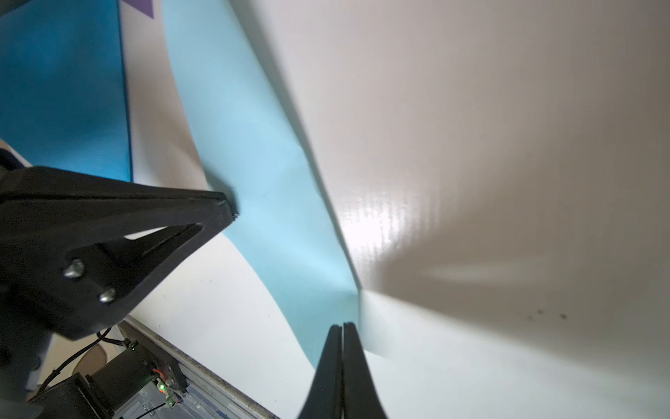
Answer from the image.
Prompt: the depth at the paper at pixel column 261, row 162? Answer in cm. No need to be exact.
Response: Close to 10cm.

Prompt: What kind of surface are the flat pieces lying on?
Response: A pale, glossy flat surface

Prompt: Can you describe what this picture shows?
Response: A black gripper finger reaches over a light blue, flat, sheet-like piece on a pale, glossy surface, with a darker blue piece at the upper left and some electronics at the lower left.

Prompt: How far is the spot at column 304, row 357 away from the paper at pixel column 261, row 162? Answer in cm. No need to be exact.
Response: It comes to 13cm.

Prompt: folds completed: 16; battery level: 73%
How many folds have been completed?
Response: 16 folds

